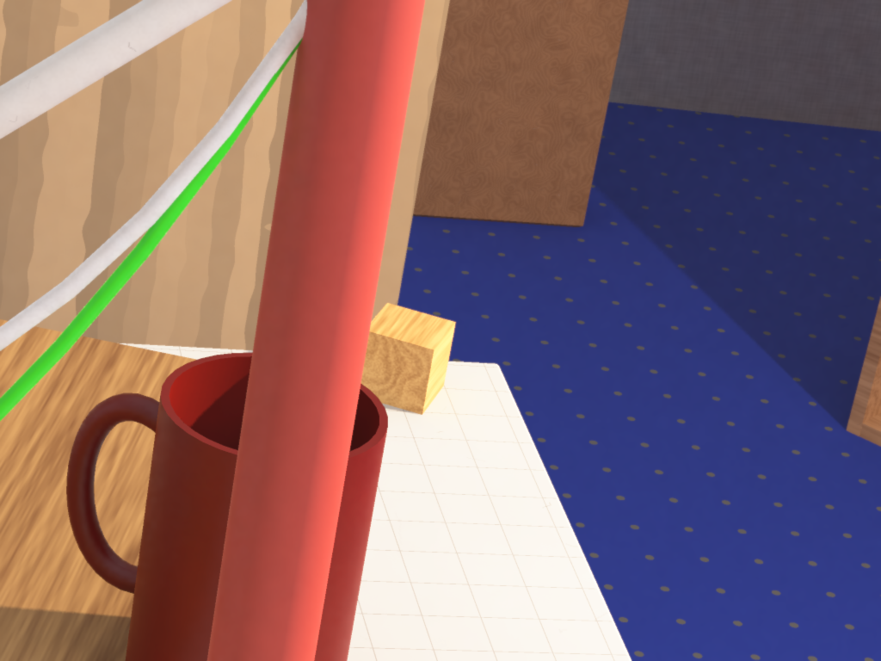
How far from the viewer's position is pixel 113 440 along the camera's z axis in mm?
1121

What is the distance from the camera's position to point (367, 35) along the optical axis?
1.859 ft

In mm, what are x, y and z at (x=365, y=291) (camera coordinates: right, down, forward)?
(-17, -9, 598)

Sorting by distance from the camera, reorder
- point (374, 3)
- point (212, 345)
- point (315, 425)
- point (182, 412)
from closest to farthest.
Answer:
1. point (374, 3)
2. point (315, 425)
3. point (182, 412)
4. point (212, 345)

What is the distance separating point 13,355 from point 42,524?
14.1 cm

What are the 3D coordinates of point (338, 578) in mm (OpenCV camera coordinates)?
(-35, 85, 926)

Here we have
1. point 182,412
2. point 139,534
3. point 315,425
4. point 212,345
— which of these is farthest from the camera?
point 212,345

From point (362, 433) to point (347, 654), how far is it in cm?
8.0

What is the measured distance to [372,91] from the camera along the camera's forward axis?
57.3 cm

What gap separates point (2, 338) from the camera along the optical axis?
0.593 meters

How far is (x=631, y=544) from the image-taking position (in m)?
2.463

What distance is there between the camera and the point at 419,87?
4.711 feet

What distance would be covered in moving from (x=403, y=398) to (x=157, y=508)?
27.7 cm

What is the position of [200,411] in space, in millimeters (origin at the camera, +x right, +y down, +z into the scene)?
(-84, 29, 956)

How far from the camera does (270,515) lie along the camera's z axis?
618mm

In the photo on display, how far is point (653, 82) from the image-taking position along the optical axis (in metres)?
3.471

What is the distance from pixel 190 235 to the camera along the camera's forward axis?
57.08 inches

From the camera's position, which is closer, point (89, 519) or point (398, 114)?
point (398, 114)

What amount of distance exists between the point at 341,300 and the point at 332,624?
14.08 inches

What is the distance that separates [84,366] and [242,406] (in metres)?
0.227

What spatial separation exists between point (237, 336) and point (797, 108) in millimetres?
2128

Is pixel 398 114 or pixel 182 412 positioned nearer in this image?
pixel 398 114

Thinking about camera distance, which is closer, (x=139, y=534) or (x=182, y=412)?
(x=182, y=412)
